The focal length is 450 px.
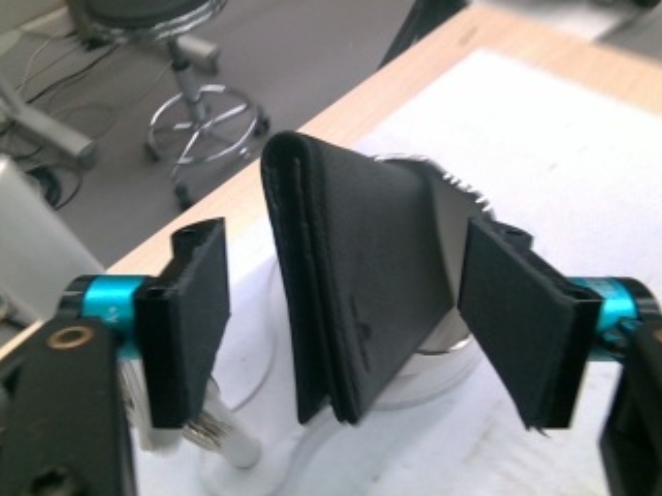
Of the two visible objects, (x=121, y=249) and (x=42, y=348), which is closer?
(x=42, y=348)

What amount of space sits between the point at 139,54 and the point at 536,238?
1.81m

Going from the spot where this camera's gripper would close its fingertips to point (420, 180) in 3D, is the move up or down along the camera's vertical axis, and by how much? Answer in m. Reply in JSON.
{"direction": "up", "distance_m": 0.048}

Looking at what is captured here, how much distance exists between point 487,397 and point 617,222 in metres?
0.19

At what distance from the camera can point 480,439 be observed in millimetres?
288

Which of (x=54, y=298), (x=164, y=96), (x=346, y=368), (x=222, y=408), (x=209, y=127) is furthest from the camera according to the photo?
(x=164, y=96)

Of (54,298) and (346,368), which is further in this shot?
(346,368)

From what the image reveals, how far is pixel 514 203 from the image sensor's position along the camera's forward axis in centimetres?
39.4

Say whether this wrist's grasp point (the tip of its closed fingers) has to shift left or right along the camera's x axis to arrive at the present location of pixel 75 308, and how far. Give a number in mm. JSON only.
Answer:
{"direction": "left", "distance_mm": 48}

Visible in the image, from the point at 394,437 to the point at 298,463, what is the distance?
6.3 centimetres

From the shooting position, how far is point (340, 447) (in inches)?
11.37

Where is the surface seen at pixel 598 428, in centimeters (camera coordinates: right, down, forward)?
(16.7, 11.4, 28.9)

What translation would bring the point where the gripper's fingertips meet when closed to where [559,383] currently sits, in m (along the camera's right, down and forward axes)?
(0.036, 0.016, -0.035)

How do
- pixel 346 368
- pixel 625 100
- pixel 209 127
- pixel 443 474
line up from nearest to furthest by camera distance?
1. pixel 346 368
2. pixel 443 474
3. pixel 625 100
4. pixel 209 127

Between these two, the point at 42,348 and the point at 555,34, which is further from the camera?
the point at 555,34

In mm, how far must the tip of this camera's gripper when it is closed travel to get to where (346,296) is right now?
37

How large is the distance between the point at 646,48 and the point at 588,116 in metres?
1.39

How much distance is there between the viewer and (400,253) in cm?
21.5

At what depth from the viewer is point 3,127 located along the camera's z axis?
1518 millimetres

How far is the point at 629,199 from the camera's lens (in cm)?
39.0

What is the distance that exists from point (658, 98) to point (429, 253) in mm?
381

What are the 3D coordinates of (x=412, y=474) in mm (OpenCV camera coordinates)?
(50, 140, 278)

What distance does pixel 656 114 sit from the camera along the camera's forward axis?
0.46 meters

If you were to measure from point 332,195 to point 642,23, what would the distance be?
6.272 ft

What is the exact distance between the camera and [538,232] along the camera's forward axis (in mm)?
376

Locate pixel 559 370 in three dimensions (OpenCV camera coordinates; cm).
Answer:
(3.9, 2.1, 7.8)

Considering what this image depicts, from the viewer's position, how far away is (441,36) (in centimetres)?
57.3
